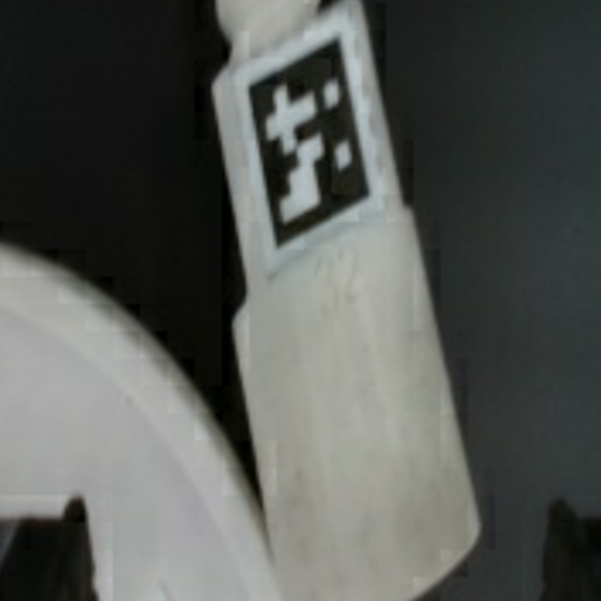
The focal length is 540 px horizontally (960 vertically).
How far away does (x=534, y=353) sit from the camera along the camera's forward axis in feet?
0.49

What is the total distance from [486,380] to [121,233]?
0.326 feet

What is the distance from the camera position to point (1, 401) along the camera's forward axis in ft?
0.43

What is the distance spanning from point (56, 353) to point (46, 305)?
0.01 m

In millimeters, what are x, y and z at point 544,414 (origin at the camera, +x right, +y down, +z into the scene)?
(66, 17, 151)

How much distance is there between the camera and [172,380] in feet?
0.41

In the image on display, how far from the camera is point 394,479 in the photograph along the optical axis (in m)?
0.10

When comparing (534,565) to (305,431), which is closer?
(305,431)

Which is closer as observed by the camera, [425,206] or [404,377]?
[404,377]

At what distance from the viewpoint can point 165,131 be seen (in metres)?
0.14

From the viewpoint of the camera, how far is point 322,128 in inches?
4.22

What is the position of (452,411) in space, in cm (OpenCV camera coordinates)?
(3.1, 1.3, 11.2)

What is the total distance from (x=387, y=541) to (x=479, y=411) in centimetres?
6.0

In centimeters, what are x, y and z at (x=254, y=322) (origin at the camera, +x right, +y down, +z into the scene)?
(-0.9, 0.3, 10.8)

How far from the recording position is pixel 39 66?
0.13 metres

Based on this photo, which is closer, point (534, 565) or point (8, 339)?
point (8, 339)

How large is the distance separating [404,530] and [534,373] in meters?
0.07

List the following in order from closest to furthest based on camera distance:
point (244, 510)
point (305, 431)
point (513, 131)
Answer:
point (305, 431)
point (244, 510)
point (513, 131)

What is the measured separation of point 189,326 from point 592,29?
11.7 cm

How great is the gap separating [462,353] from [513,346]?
14mm

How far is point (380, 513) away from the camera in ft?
0.33

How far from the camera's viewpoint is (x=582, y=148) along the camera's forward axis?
14.9 cm

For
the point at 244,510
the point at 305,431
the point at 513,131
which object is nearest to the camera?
the point at 305,431
